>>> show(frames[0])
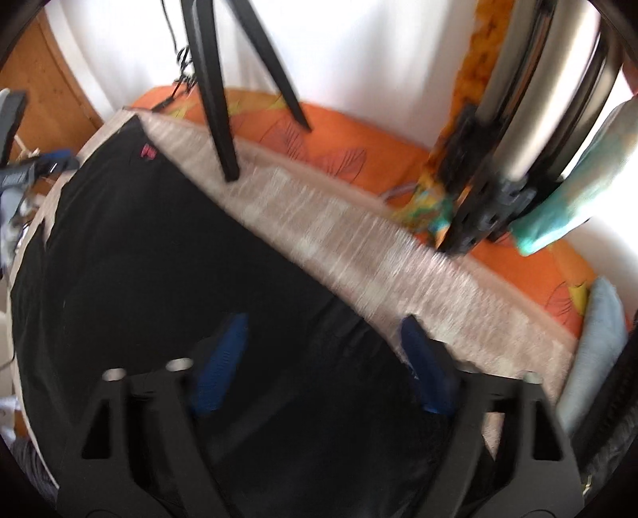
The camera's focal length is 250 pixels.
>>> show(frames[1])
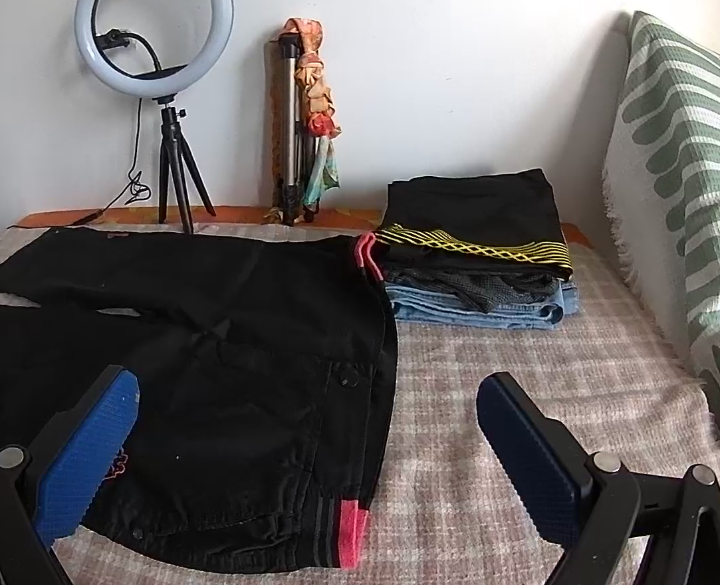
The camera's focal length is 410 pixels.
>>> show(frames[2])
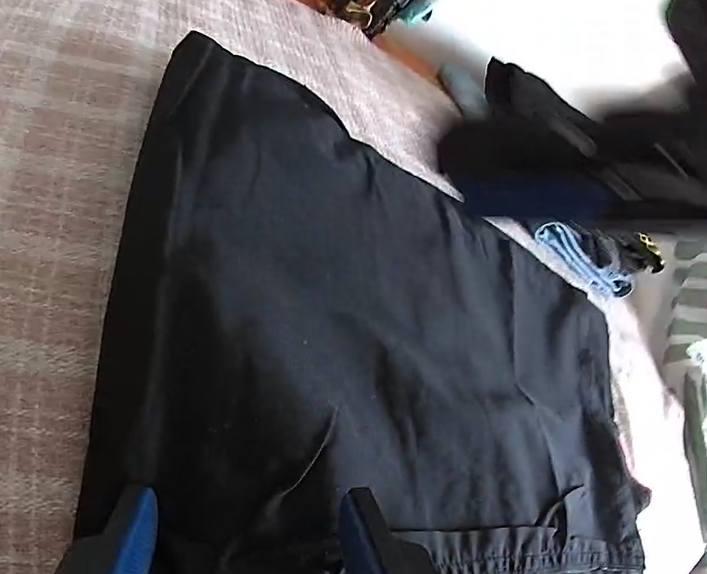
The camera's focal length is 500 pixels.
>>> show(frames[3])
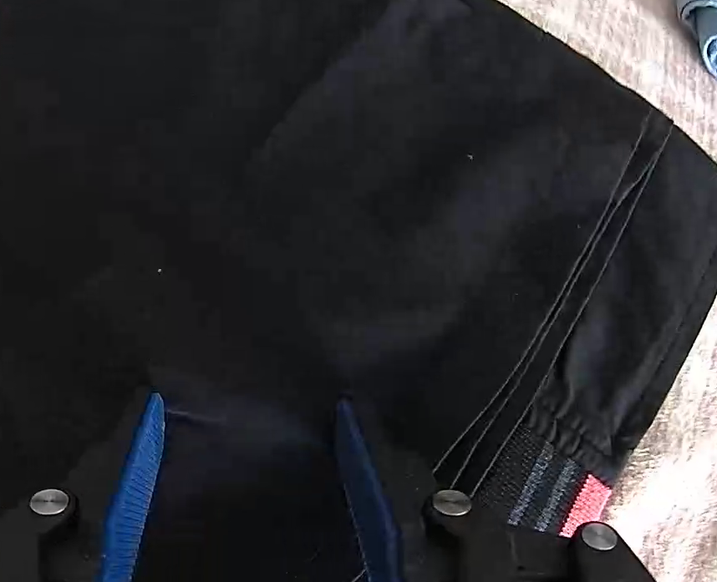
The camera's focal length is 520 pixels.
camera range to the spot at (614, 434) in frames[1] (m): 0.331
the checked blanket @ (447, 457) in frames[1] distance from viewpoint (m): 0.325
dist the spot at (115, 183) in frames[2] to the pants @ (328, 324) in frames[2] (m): 0.096
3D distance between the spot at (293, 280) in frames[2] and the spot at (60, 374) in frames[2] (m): 0.085
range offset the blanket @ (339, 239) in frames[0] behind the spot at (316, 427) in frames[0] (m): 0.048
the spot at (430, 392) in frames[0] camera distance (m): 0.071
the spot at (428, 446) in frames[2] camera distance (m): 0.177
